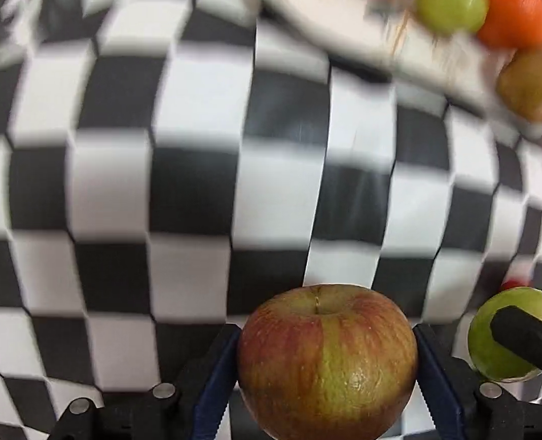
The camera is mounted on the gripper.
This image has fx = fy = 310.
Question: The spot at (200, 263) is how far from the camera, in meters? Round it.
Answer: 0.16 m

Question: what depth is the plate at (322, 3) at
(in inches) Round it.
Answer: 6 in

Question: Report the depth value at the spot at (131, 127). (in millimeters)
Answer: 138 mm

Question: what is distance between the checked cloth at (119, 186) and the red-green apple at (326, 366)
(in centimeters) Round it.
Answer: 12 cm

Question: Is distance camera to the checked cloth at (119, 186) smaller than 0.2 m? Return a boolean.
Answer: true

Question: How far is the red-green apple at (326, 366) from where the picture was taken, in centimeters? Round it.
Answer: 8 cm

